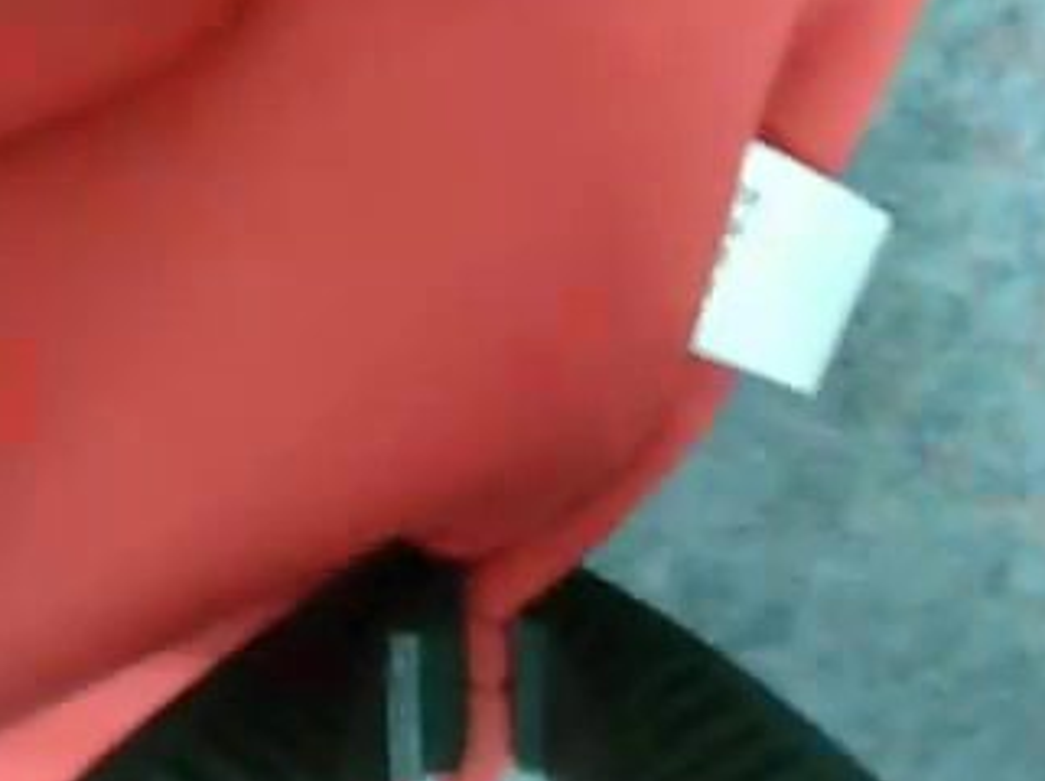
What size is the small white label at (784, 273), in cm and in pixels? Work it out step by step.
Real size ≈ 1.6 cm
Endpoints: (747, 371), (822, 176)
Size in the image = √((822 - 747)² + (371 - 176)²) = 209 px
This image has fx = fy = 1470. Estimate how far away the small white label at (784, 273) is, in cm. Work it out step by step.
Depth = focal length × real size / size in the image = 1470 × 1.6 / 209 = 11.3 cm
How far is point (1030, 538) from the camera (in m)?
0.133
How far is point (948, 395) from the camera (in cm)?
12.6
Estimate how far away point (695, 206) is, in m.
0.108
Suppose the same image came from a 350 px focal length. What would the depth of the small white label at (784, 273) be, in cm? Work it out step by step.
Depth = focal length × real size / size in the image = 350 × 1.6 / 209 = 2.7 cm
